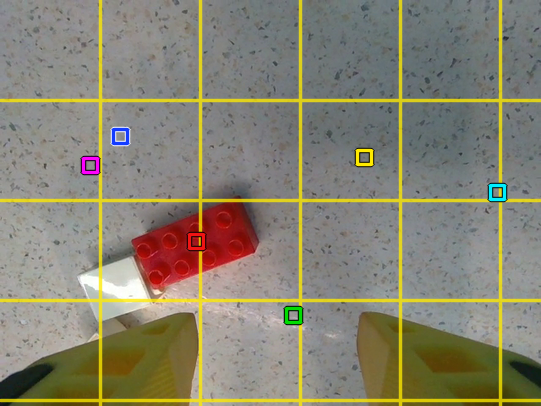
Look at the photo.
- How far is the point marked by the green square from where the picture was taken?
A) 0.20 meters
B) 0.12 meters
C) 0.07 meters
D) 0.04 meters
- A) 0.20 meters
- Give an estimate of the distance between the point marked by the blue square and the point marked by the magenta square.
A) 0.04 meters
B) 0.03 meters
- B) 0.03 meters
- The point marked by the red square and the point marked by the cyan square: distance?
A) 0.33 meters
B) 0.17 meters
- B) 0.17 meters
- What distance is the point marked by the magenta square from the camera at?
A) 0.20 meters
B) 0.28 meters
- A) 0.20 meters
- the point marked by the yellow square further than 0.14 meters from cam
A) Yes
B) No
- A) Yes
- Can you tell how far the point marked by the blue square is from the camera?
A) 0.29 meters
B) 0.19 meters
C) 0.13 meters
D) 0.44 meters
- B) 0.19 meters
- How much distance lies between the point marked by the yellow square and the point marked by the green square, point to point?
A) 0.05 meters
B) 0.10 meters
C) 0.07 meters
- B) 0.10 meters
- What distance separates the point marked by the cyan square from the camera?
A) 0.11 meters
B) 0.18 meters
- B) 0.18 meters
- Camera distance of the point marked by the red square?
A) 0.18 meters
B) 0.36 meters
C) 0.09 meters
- A) 0.18 meters
